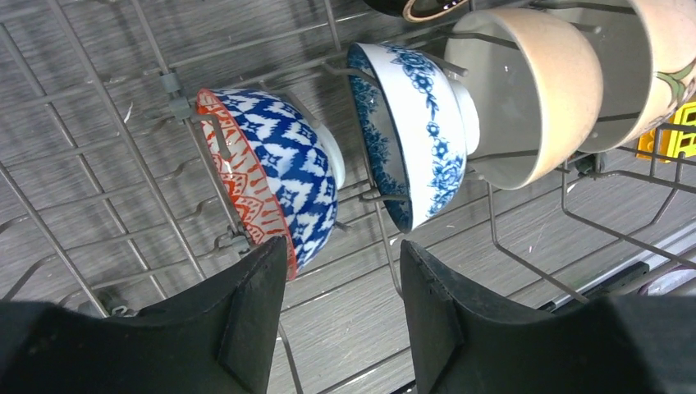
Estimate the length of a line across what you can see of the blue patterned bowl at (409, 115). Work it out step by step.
Real size ~ 9.1 cm
Edges: (393, 46), (433, 215)
Size in the image = sqrt((433 - 393)**2 + (215 - 46)**2) = 174 px
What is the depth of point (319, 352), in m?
0.360
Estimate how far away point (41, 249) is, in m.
0.247
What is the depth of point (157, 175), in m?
0.256
